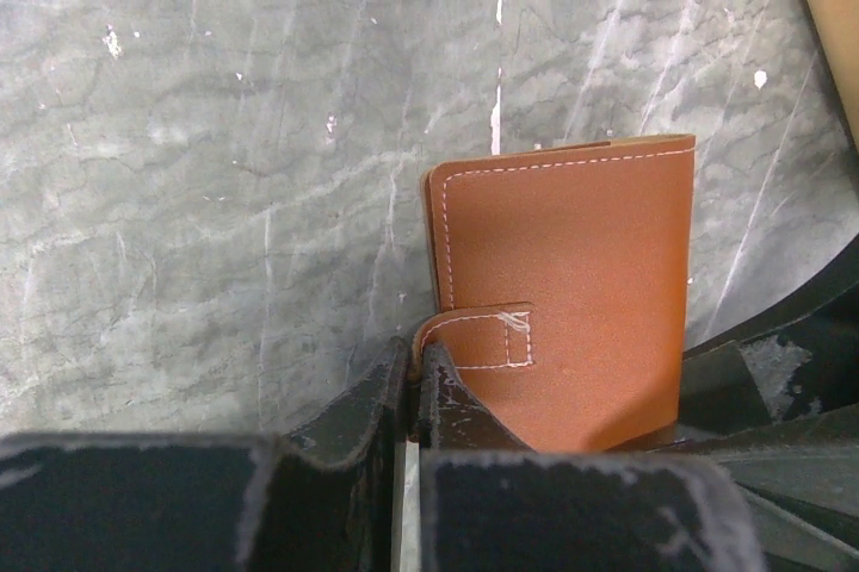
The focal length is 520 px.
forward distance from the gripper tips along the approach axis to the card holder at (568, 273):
1.3cm
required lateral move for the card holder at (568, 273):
right
